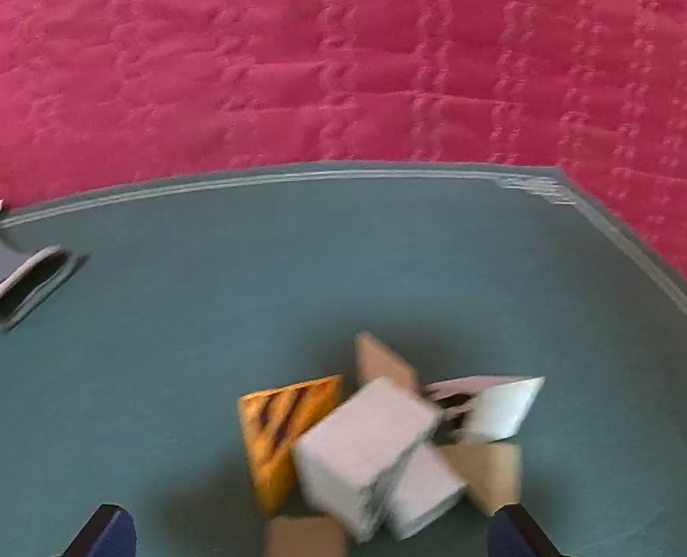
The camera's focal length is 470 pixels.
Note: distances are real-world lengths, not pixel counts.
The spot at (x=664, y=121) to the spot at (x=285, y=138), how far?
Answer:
20.4 in
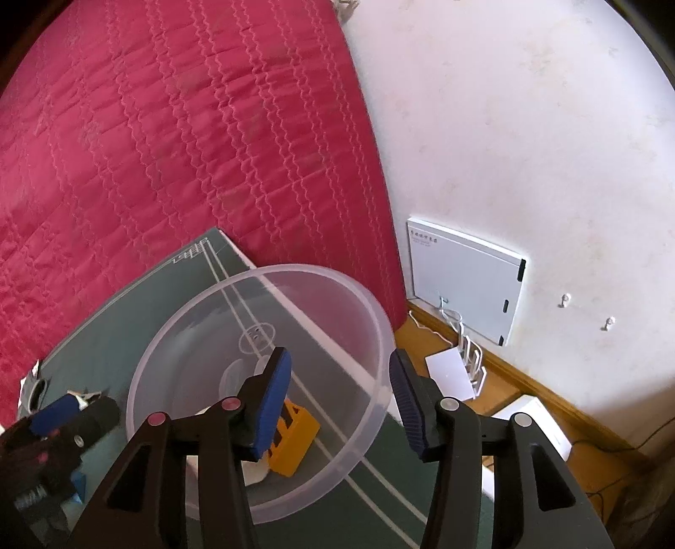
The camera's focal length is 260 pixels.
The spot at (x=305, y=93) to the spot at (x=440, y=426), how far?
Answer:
26.5 in
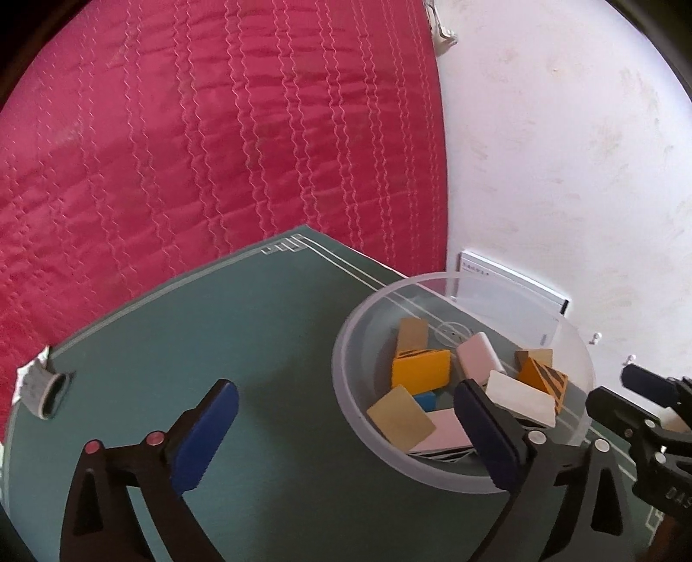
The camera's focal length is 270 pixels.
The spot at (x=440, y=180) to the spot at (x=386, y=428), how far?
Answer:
29.6 in
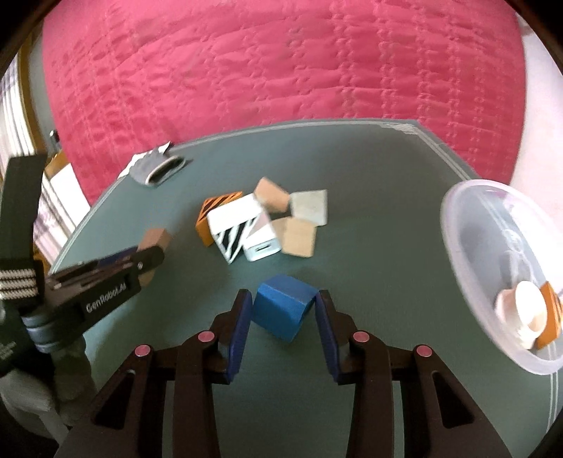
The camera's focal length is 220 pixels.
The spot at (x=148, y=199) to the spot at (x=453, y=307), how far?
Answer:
16.2 in
